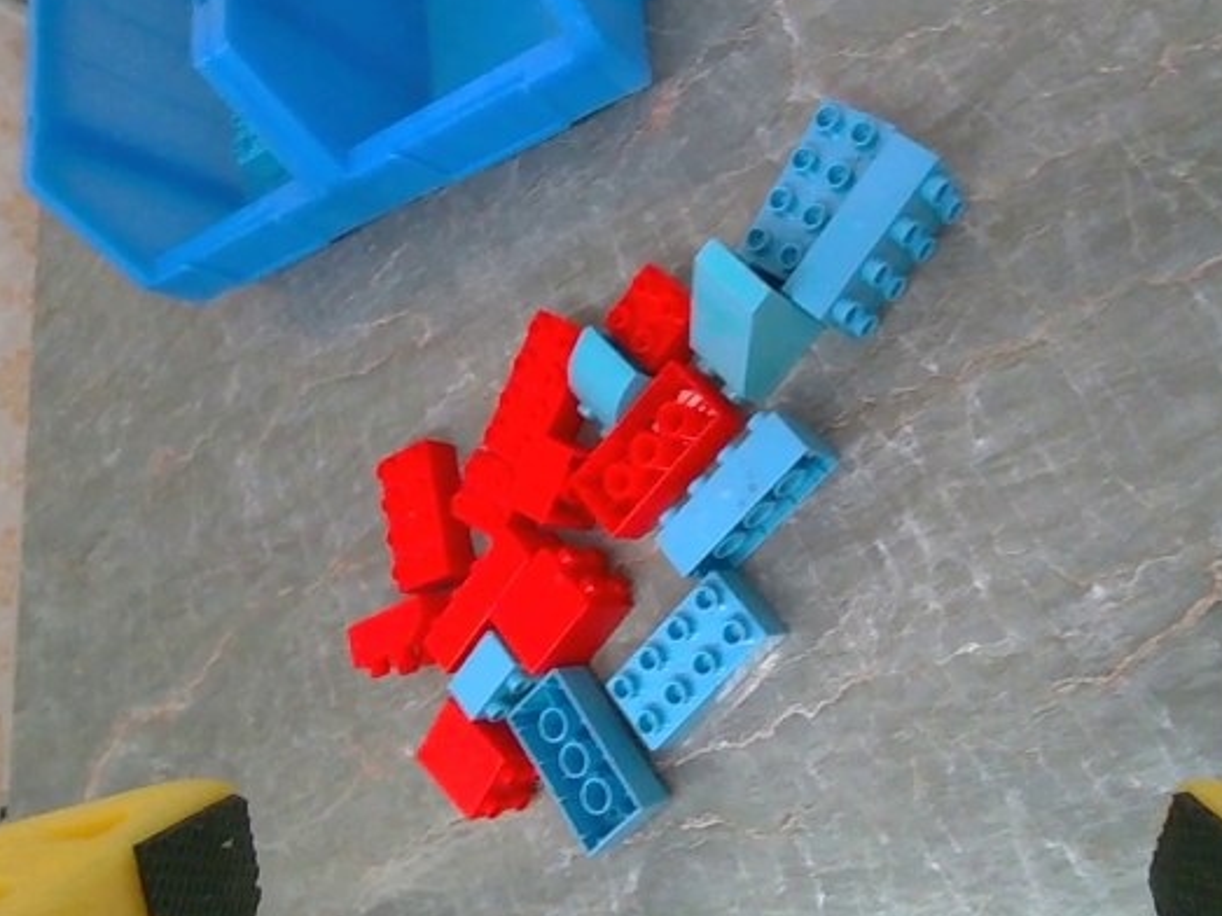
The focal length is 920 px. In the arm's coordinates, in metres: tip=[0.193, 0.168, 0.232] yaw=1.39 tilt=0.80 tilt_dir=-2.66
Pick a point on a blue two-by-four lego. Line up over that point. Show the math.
Blue two-by-four lego: pixel (582, 748)
Spot straight below the gripper: (1084, 681)
Gap right in the picture ≈ -0.173 m
Gap up in the picture ≈ -0.030 m
Picture right, in the arm's axes = (cos(yaw), sin(yaw)) = (cos(1.39), sin(1.39)) = (0.180, 0.984)
Picture up, in the arm's axes = (-sin(yaw), cos(yaw)) = (-0.984, 0.180)
Move = gap right × picture right + gap up × picture up = -0.173 × (0.180, 0.984) + (-0.030) × (-0.984, 0.180) = (-0.002, -0.176) m
New position = tip + move = (0.193, 0.168) + (-0.002, -0.176) = (0.191, -0.008) m
Length of the move = √((-0.002)² + (-0.176)²) = 0.176 m
Already lined up (within 0.02 m)? 0.176 ≥ 0.02, so no
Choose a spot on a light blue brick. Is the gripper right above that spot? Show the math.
Light blue brick: pixel (718, 632)
Spot straight below the gripper: (1084, 681)
Gap right in the picture ≈ -0.115 m
Gap up in the picture ≈ 0.015 m
Picture right, in the arm's axes = (cos(yaw), sin(yaw)) = (cos(1.39), sin(1.39)) = (0.180, 0.984)
Picture up, in the arm's axes = (-sin(yaw), cos(yaw)) = (-0.984, 0.180)
Move = gap right × picture right + gap up × picture up = -0.115 × (0.180, 0.984) + 0.015 × (-0.984, 0.180) = (-0.035, -0.110) m
New position = tip + move = (0.193, 0.168) + (-0.035, -0.110) = (0.158, 0.058) m
Length of the move = √((-0.035)² + (-0.110)²) = 0.115 m
Lined up (within 0.02 m)? 0.115 ≥ 0.02, so no
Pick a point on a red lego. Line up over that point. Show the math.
Red lego: pixel (681, 421)
Spot straight below the gripper: (1084, 681)
Gap right in the picture ≈ -0.135 m
Gap up in the picture ≈ 0.092 m
Picture right, in the arm's axes = (cos(yaw), sin(yaw)) = (cos(1.39), sin(1.39)) = (0.180, 0.984)
Picture up, in the arm's axes = (-sin(yaw), cos(yaw)) = (-0.984, 0.180)
Move = gap right × picture right + gap up × picture up = -0.135 × (0.180, 0.984) + 0.092 × (-0.984, 0.180) = (-0.115, -0.116) m
New position = tip + move = (0.193, 0.168) + (-0.115, -0.116) = (0.078, 0.052) m
Length of the move = √((-0.115)² + (-0.116)²) = 0.163 m
Already lined up (within 0.02 m)? 0.163 ≥ 0.02, so no
